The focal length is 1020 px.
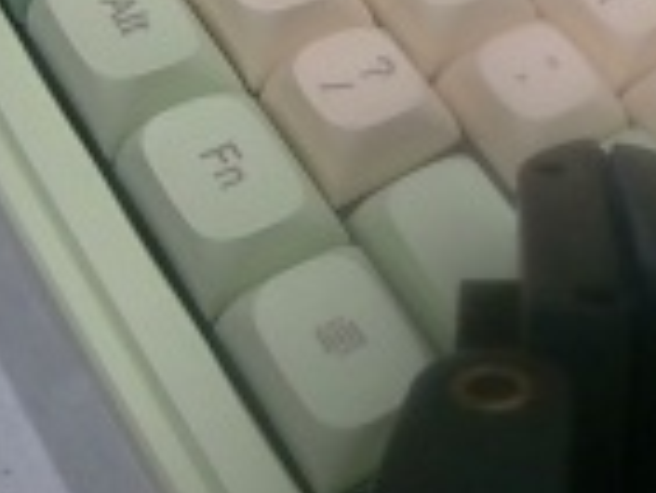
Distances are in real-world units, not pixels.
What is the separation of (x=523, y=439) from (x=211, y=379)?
50 mm

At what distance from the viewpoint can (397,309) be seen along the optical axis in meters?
0.106

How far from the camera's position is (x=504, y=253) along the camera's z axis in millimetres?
94

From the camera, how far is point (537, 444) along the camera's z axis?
0.065 m

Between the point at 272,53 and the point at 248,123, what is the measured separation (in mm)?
12

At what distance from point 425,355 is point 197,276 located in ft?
0.087

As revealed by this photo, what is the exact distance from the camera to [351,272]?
0.107 m

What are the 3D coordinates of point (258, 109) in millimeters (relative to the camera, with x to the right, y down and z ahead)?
(-7, -16, 119)

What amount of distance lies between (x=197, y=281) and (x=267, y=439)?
1.8 cm

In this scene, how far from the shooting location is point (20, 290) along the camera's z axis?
0.448 feet

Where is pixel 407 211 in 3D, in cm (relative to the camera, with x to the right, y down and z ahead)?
(0.9, -0.4, 10.9)

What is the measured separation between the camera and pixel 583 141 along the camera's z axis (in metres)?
0.114

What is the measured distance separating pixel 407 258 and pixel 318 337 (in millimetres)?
13

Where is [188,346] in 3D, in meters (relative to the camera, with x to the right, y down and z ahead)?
(-0.014, 0.010, 0.111)

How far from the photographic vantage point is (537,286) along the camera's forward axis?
78 mm

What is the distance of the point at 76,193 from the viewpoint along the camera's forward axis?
12.0 cm

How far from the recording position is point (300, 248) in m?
0.110
